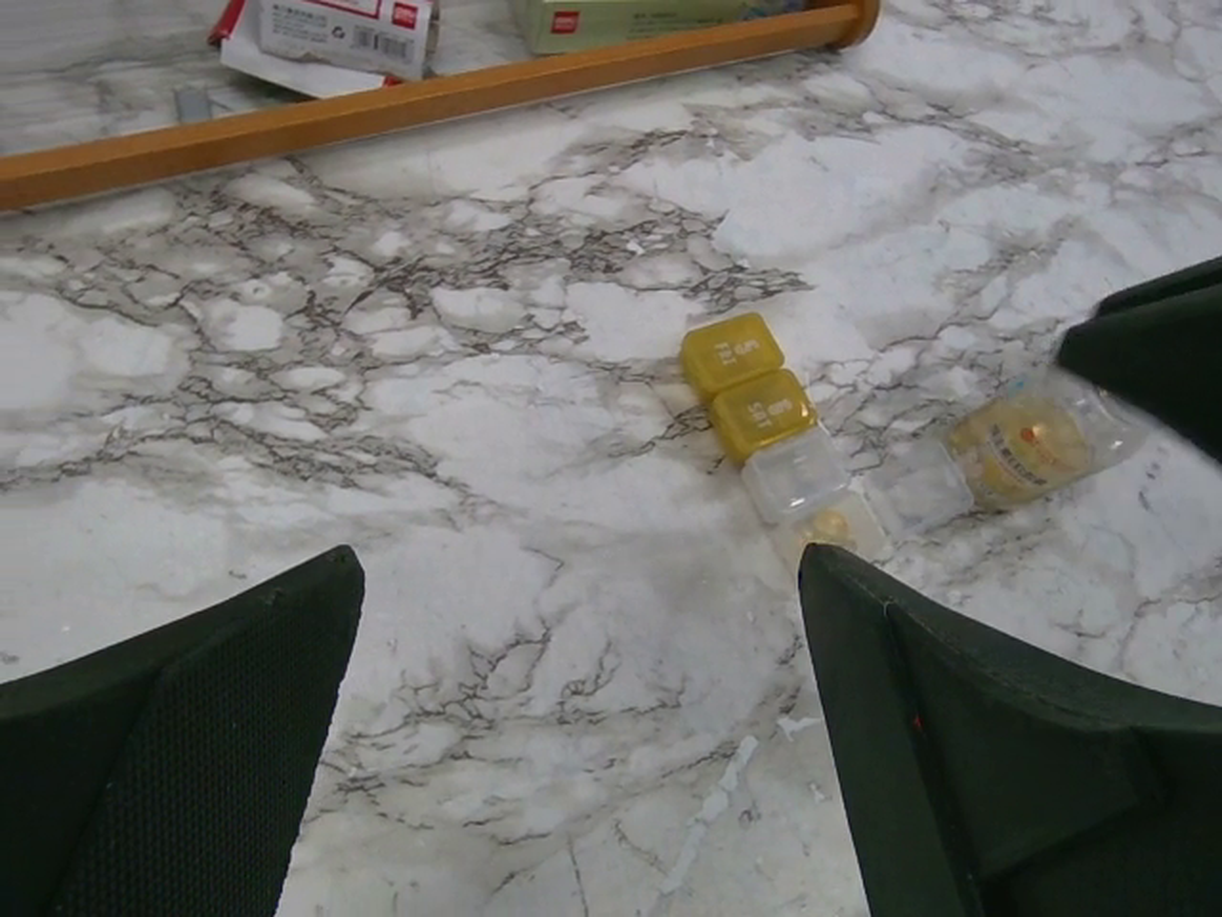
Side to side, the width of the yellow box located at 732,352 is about 2.8 centimeters.
